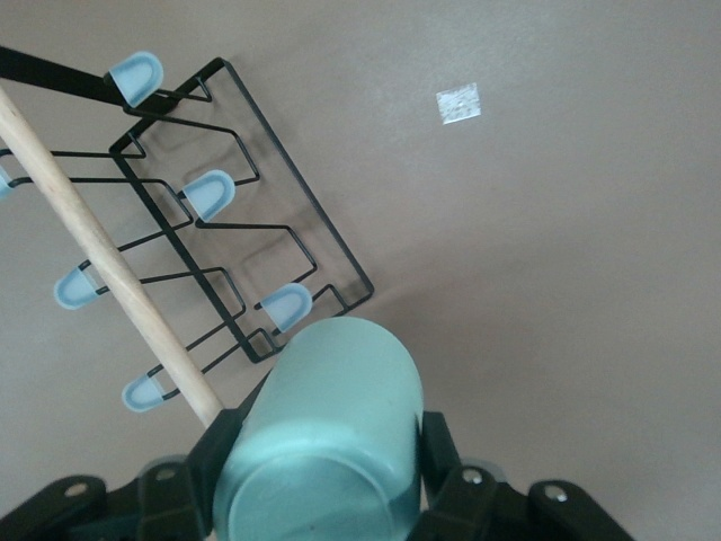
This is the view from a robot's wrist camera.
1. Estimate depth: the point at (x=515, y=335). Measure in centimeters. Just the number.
36.4
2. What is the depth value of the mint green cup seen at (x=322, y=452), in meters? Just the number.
0.112
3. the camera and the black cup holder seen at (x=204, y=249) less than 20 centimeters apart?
No.
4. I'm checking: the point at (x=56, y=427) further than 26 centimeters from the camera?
Yes.
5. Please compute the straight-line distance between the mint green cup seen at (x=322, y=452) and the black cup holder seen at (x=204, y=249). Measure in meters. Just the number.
0.315
